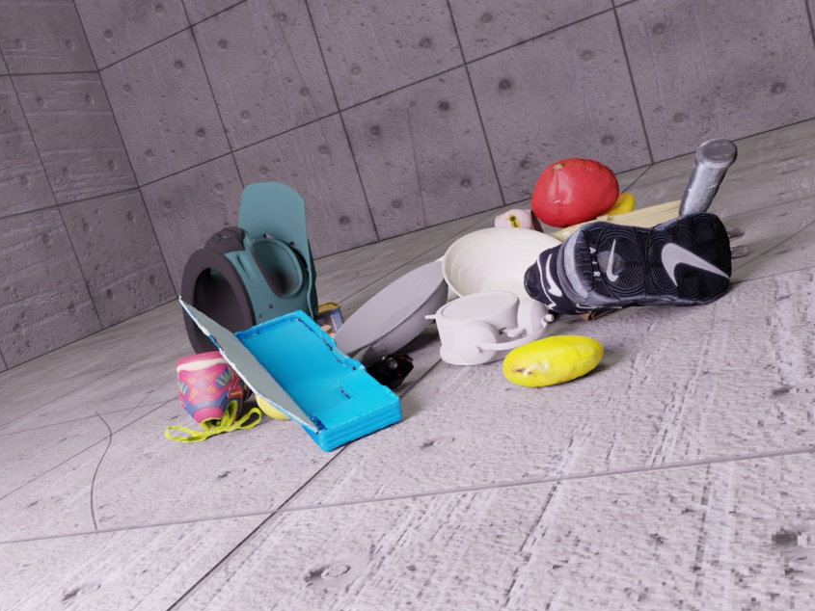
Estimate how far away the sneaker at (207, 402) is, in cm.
108.3
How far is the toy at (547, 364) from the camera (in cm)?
83.4
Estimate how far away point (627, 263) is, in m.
0.920
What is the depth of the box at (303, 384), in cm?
92.4
